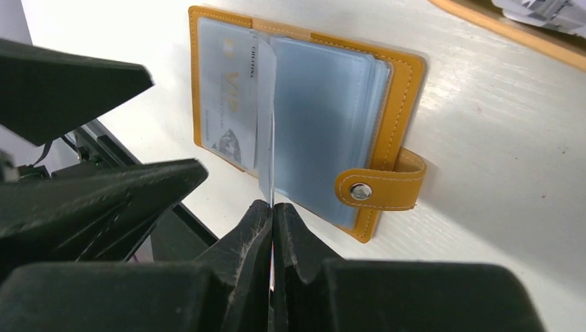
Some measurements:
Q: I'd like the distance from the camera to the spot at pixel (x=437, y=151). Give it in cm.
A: Its depth is about 14.7 cm.
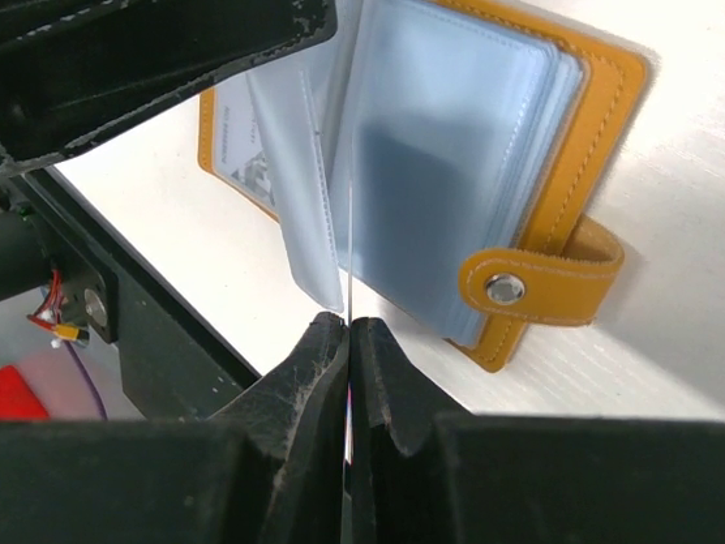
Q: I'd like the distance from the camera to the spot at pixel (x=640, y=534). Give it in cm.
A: Its depth is about 3.0 cm.
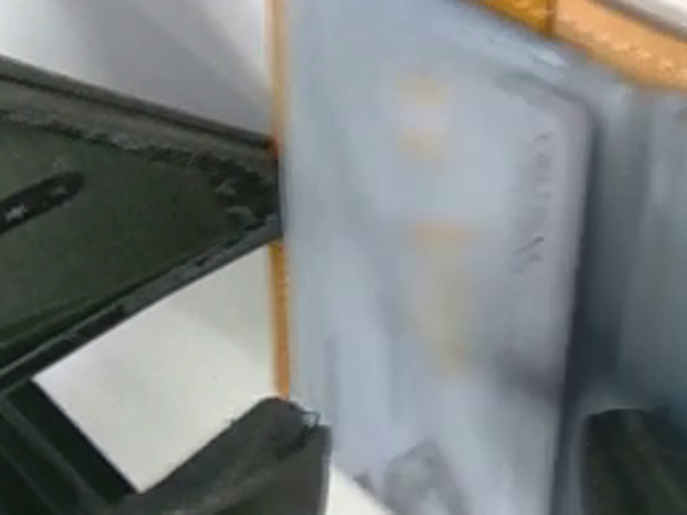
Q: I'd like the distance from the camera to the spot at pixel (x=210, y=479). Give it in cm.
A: Its depth is about 11.3 cm.
